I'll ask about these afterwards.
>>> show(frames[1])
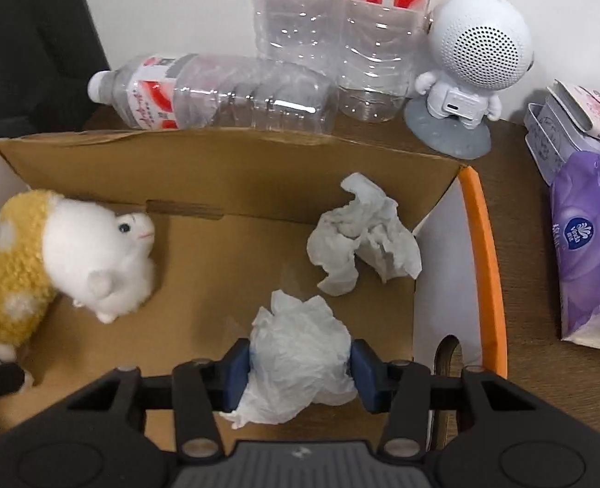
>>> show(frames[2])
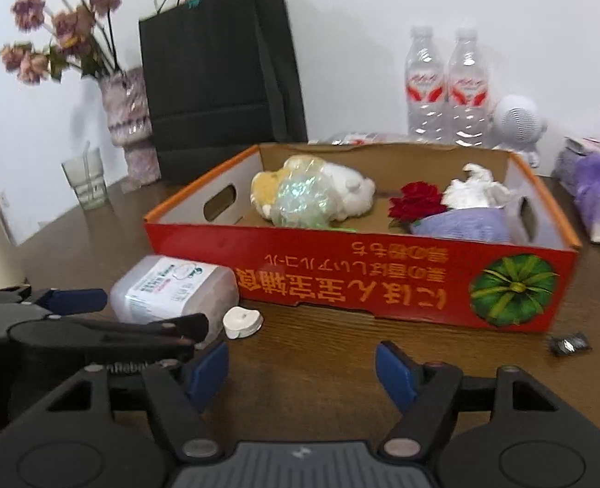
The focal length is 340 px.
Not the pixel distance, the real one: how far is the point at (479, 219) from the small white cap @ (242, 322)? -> around 20.3 centimeters
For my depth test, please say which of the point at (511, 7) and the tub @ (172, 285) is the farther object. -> the point at (511, 7)
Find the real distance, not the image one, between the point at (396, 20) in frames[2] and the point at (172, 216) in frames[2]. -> around 44.1 centimeters
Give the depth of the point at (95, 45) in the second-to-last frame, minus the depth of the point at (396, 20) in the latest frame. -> -17.2 centimeters
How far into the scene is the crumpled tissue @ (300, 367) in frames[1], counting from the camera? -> around 12.0 centimeters
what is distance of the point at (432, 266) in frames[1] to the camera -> around 18.0 centimeters
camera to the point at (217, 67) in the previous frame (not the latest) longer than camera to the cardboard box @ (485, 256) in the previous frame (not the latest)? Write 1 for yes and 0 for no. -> 1
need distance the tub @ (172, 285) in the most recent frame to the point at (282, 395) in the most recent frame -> around 11.0 centimeters
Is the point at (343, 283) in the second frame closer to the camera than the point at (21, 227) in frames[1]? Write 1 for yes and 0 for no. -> 0
